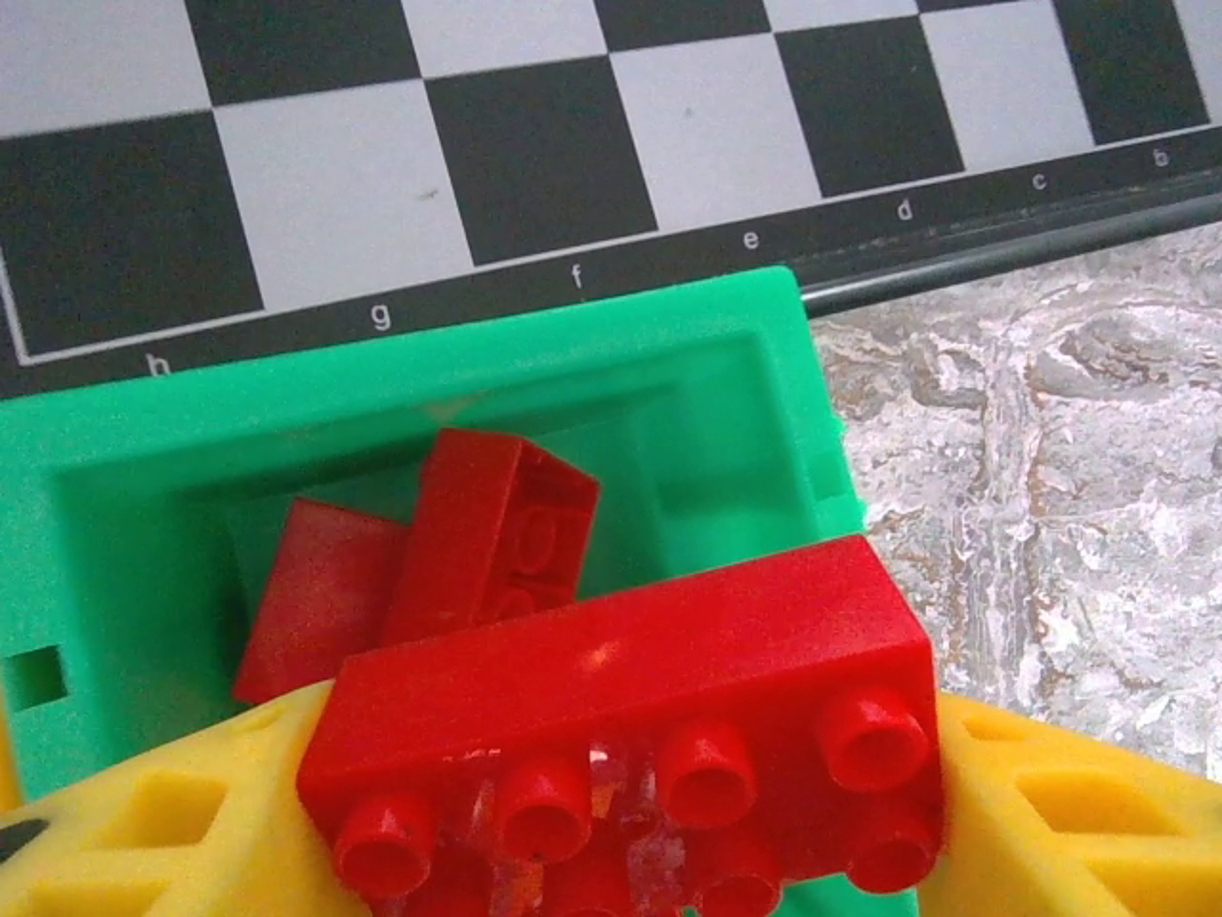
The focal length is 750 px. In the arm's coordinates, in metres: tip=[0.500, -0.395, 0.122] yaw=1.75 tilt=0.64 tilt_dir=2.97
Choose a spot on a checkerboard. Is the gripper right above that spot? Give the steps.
Checkerboard: at (239, 180)
Going straight down, the gripper lands at: (630, 741)
Offset right in the picture ≈ -0.062 m
Offset up in the picture ≈ 0.095 m
Picture right, in the arm's axes = (cos(yaw), sin(yaw)) = (cos(1.75), sin(1.75)) = (-0.178, 0.984)
Picture up, in the arm's axes = (-sin(yaw), cos(yaw)) = (-0.984, -0.178)
Move = offset right × picture right + offset up × picture up = -0.062 × (-0.178, 0.984) + 0.095 × (-0.984, -0.178) = (-0.082, -0.078) m
Target = tip + move = (0.500, -0.395) + (-0.082, -0.078) = (0.418, -0.473) m
Distance to move = √((-0.082)² + (-0.078)²) = 0.113 m
Lined up (within 0.02 m)? 0.113 ≥ 0.02, so no
